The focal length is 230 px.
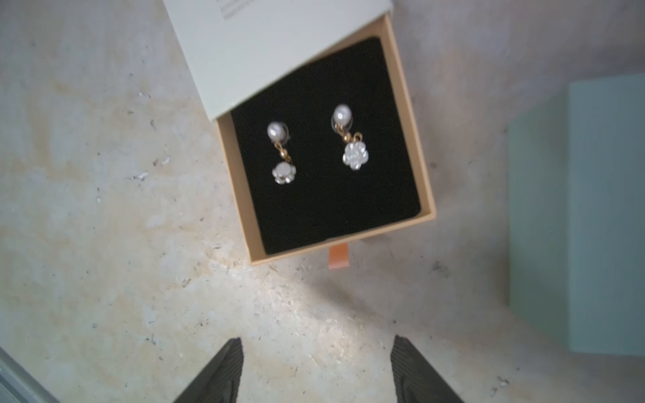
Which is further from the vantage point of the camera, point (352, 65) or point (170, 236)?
point (170, 236)

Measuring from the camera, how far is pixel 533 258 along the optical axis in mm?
102

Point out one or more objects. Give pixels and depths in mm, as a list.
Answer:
- tray [411,146]: 104 mm

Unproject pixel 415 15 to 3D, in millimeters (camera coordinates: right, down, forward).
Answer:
(53, -101, 123)

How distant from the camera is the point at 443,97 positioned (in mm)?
122

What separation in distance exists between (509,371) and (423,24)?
0.590ft

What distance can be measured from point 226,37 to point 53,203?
0.638 feet

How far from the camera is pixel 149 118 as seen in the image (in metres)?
0.159

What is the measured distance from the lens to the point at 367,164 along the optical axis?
0.364 ft

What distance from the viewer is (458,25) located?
0.119m

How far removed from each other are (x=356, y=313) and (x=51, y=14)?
0.989 feet

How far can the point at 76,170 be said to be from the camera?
0.173m

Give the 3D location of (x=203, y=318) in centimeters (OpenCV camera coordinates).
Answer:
(-8.0, 6.7, 15.6)

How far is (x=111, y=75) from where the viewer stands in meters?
0.164

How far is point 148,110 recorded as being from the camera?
159 millimetres

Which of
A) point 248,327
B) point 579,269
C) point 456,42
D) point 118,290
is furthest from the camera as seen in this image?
point 118,290

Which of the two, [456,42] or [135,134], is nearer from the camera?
[456,42]

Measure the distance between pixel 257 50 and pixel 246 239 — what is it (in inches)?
3.27
